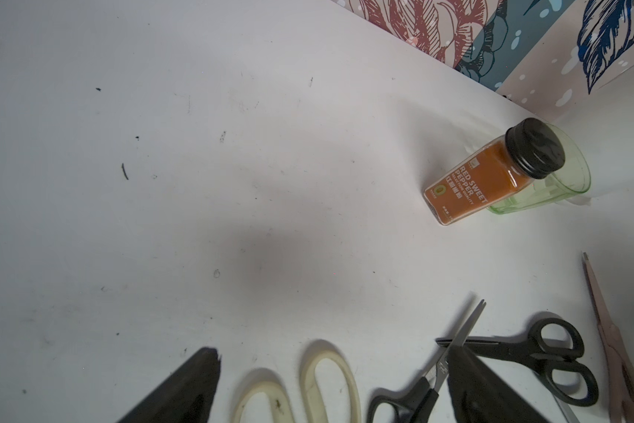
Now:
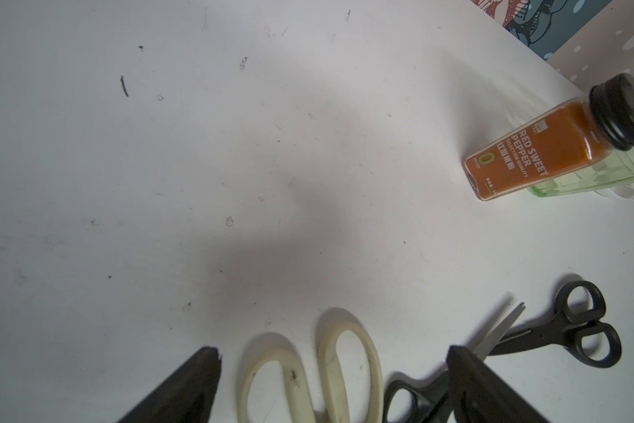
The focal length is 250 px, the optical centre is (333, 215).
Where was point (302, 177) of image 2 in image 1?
[278, 227]
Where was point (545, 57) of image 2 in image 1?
[495, 86]
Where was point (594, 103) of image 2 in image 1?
[508, 145]
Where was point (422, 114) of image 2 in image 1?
[382, 156]
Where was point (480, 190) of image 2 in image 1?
[440, 216]
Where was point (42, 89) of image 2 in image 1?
[59, 184]
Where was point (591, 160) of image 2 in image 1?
[518, 188]
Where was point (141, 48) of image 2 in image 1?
[137, 138]
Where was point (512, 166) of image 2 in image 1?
[459, 195]
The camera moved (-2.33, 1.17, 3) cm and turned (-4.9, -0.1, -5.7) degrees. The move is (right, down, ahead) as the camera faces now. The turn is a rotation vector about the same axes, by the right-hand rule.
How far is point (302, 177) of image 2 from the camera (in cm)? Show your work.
Same point in image 1: (278, 227)
Lens distortion: small
Without the rotation = (278, 227) rotated by (4.9, 0.1, 5.7) degrees = (279, 200)
Shift in x = 279 - 302 = -23 px
Pixels from centre = 279 - 333 = -54 px
Depth = (focal length * move right - pixels from centre * move ahead) / shift = (250 * (-2.33) - (-54) * 3) / (-23) = (-582.5 - (-162)) / (-23) = -420.5 / (-23) = 18.3 cm
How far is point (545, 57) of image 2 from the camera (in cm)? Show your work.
Same point in image 1: (495, 86)
Lens distortion: small, but non-square pixels can throw off triangulation
Estimated depth: about 38.9 cm
